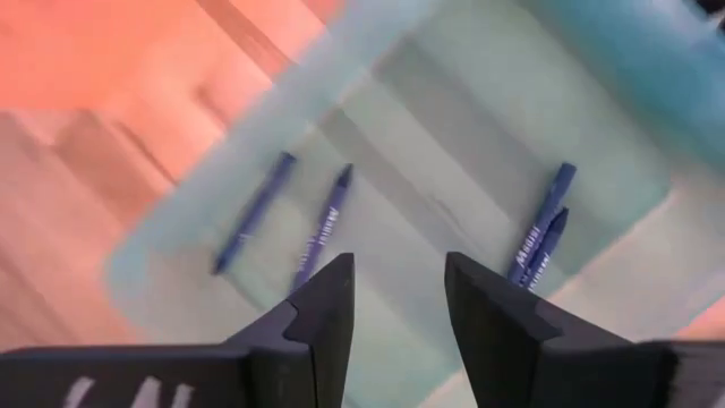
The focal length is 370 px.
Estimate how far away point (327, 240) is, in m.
0.224
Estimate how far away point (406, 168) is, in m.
0.214
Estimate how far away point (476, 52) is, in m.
0.203
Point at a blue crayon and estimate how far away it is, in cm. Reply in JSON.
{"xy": [278, 176], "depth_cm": 21.6}
